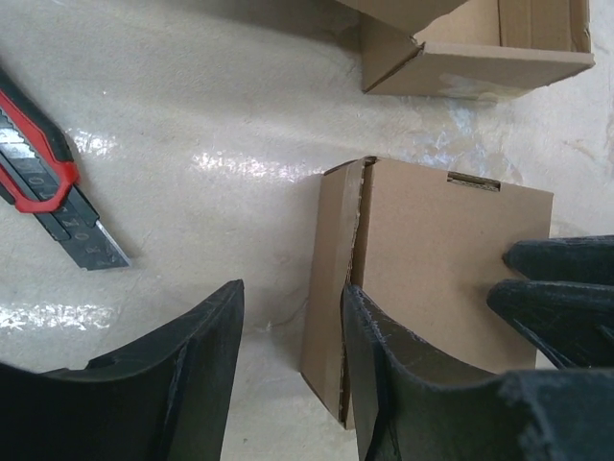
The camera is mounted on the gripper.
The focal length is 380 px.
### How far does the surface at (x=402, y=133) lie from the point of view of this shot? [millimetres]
I'd say 223 millimetres.

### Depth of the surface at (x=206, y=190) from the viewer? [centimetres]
The camera is 18.6 centimetres from the surface at (x=206, y=190).

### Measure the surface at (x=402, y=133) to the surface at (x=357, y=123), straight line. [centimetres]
I get 3.0 centimetres.

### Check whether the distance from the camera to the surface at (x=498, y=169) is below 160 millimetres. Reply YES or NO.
NO

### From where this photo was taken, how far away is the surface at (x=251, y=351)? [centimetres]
Maybe 19.6 centimetres.

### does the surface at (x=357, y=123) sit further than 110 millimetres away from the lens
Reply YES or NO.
YES

